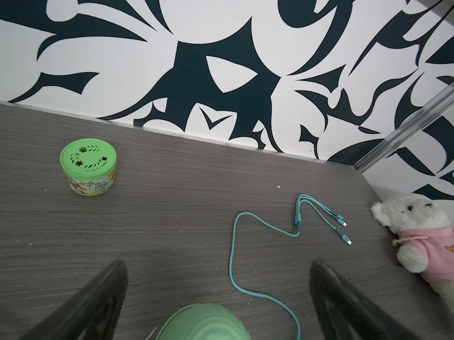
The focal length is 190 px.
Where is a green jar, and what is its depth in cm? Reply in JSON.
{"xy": [88, 164], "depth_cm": 26.5}
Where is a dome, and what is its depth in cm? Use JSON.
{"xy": [202, 324], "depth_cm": 14.8}
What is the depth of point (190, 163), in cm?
41.3
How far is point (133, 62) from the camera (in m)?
0.354
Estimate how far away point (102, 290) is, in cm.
7.7
